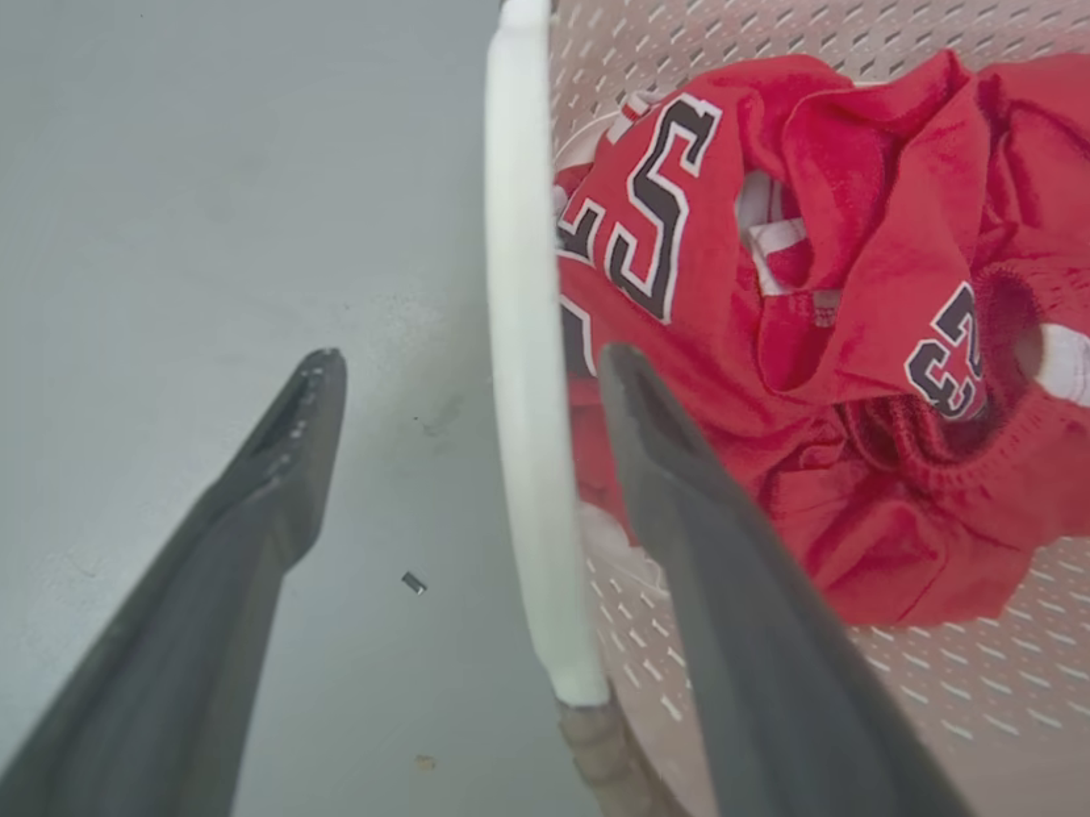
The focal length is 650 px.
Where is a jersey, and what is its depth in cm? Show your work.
Pixel: (905, 263)
Opposite edges: (900, 80), (917, 623)
Size in pixels = sqrt((917 - 900)^2 + (623 - 80)^2) = 543 px
Physical size: about 17.9 cm
Depth = focal length * physical size / size in pixels = 650 * 17.9 / 543 = 21.4 cm
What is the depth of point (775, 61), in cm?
21.0
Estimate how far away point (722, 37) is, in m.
0.219
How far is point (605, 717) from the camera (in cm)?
9.8
